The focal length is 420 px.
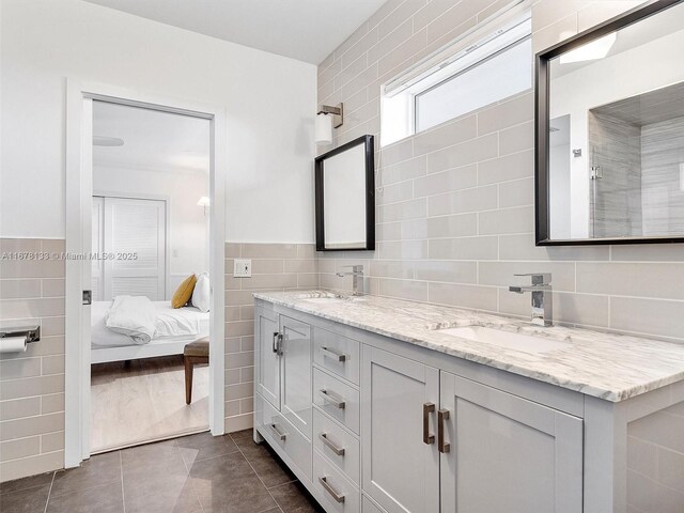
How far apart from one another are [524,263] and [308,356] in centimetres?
99

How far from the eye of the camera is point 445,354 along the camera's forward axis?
1111mm

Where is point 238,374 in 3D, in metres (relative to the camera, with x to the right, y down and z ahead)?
(-0.67, 0.76, 2.69)

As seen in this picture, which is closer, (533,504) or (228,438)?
(533,504)

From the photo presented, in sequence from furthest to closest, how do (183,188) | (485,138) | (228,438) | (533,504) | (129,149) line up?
1. (183,188)
2. (129,149)
3. (228,438)
4. (485,138)
5. (533,504)

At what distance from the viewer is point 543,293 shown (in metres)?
1.42

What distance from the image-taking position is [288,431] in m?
2.07

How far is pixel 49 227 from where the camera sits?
85.6 inches

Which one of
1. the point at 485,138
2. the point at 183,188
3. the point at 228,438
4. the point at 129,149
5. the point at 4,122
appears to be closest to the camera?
the point at 485,138

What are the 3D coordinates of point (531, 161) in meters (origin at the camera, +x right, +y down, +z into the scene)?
(0.69, -0.34, 1.52)

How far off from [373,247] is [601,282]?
126 cm

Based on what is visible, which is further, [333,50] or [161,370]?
[161,370]

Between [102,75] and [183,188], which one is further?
[183,188]

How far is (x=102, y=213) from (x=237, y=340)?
13.4 ft

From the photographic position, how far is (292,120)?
2.90 m

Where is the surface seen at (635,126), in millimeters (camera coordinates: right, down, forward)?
(840, -372, 1194)

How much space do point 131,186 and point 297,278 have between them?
407cm

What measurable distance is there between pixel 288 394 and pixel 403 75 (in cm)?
175

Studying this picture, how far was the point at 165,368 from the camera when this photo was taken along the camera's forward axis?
13.6 feet

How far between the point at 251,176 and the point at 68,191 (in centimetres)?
103

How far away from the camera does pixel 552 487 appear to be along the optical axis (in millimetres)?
860

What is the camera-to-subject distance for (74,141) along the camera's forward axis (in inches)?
87.7

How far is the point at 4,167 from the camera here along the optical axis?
2082 mm
